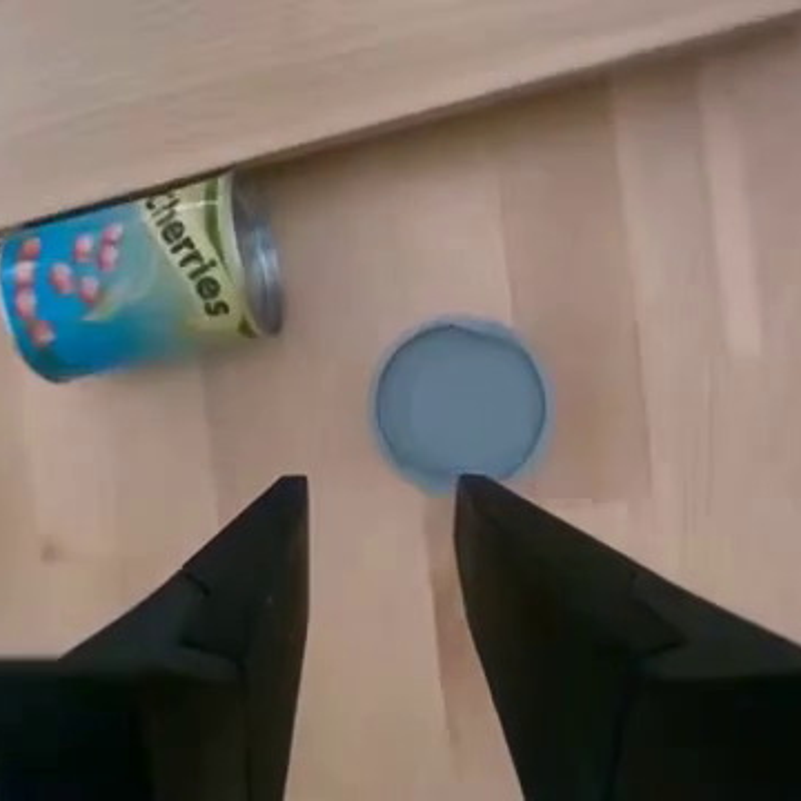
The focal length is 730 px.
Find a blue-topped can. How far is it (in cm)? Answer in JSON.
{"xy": [459, 406], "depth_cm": 25.9}
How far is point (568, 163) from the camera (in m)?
0.30
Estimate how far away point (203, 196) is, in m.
0.27
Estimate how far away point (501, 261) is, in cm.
30.5
